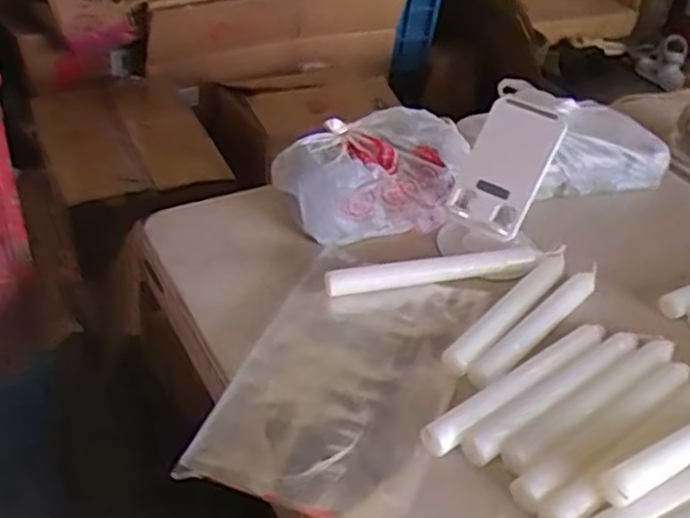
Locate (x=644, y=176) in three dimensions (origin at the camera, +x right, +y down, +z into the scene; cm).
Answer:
(33.9, -9.4, 81.7)

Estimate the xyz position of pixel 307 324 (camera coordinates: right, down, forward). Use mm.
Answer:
(-30, 53, 584)

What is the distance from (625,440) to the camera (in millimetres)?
500

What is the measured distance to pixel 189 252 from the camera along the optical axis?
0.646m

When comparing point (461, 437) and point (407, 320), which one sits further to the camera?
point (407, 320)

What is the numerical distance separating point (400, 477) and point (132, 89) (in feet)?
4.213

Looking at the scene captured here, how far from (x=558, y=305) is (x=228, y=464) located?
0.317m

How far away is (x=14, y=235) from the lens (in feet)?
2.157

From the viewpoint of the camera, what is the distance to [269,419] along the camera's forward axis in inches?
20.11

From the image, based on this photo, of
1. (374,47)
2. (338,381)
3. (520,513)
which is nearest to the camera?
(520,513)

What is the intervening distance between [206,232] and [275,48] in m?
1.286

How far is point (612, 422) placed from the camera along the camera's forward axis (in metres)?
0.512

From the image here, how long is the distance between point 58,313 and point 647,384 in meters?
0.568

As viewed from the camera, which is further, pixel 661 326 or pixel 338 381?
pixel 661 326

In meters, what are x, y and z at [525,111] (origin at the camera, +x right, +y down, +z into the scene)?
(0.159, -0.130, 0.636)

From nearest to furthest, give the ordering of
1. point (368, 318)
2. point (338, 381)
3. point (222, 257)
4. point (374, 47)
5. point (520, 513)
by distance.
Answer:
point (520, 513)
point (338, 381)
point (368, 318)
point (222, 257)
point (374, 47)

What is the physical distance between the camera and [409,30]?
2243 millimetres

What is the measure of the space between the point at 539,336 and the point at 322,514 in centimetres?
24.1

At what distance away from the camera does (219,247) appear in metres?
0.667

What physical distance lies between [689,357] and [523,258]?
0.530ft

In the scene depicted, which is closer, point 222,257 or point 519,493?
point 519,493

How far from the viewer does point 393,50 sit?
2196 mm

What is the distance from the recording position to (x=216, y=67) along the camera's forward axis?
1.745 meters
